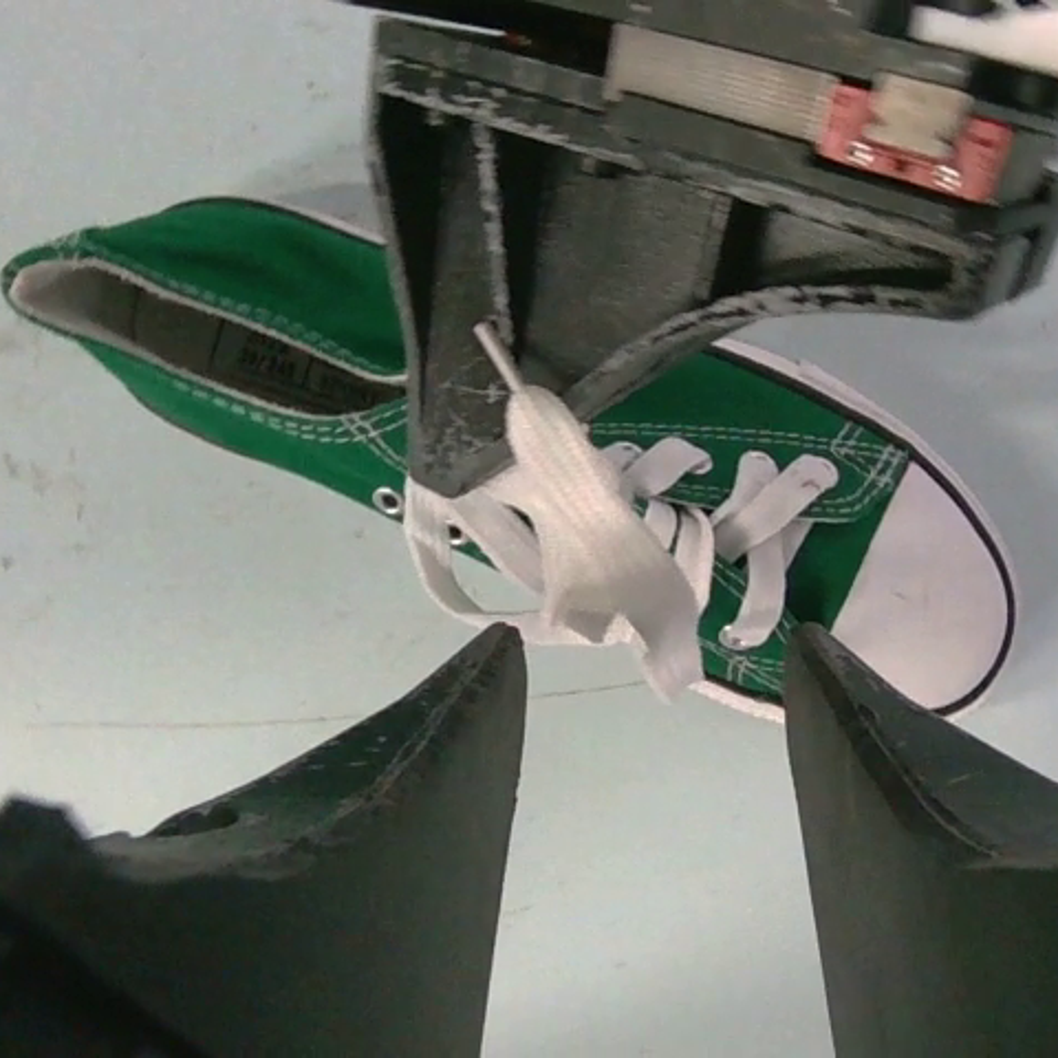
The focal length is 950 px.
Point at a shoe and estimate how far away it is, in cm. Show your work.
Position in the image: (726, 516)
Edge pixels: (2, 273), (1013, 627)
Size in pixels = √((1013 − 2)² + (627 − 273)²) = 1071 px
Physical size ≈ 25.1 cm
Depth = focal length × physical size / size in pixels = 950 × 25.1 / 1071 = 22.3 cm
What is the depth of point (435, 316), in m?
0.173
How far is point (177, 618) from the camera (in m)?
0.275
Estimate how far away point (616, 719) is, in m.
0.290
